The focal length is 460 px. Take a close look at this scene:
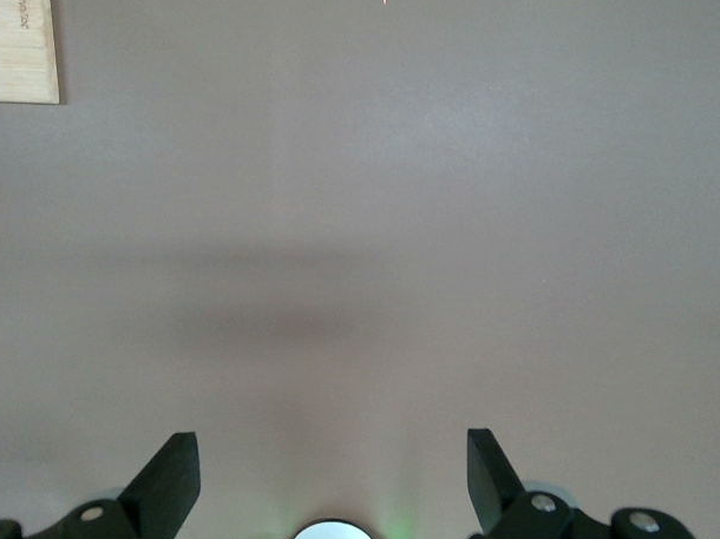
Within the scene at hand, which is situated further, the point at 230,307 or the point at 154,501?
the point at 230,307

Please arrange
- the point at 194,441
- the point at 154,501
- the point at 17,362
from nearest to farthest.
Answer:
the point at 154,501 < the point at 194,441 < the point at 17,362

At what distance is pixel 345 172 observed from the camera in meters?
0.598

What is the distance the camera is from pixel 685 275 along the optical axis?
60.5 cm

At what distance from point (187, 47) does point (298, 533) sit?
28.44 inches

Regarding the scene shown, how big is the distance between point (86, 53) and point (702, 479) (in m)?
1.043

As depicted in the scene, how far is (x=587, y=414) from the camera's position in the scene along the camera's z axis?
65.3cm

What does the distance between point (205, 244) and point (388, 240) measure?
0.250 m

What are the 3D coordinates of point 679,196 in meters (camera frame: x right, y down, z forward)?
(0.415, -0.095, 0.585)

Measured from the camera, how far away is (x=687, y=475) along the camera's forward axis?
26.22 inches

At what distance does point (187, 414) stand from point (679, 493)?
2.450 feet

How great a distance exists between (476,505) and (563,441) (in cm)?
61.5

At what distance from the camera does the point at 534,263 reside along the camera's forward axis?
0.612 m

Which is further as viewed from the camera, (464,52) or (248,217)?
(248,217)

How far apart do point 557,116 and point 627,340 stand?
32.2 centimetres

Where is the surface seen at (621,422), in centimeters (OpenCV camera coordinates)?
(38.0, 22.3, 65.3)

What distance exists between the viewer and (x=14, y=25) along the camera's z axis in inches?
22.48

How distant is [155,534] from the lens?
0.119 m

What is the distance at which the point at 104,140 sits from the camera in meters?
0.603

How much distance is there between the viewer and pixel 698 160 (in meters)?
0.575

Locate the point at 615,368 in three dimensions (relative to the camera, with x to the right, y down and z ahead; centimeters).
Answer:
(36.1, 14.0, 63.7)

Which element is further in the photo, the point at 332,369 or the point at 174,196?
the point at 332,369

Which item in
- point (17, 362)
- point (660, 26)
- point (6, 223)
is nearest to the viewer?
point (660, 26)
